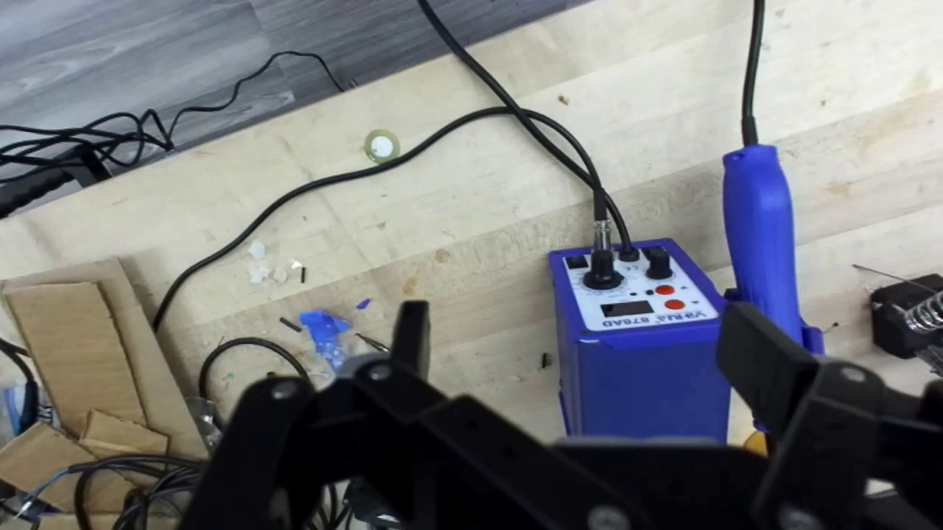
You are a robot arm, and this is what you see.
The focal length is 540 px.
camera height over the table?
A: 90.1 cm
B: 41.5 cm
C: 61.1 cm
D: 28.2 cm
B

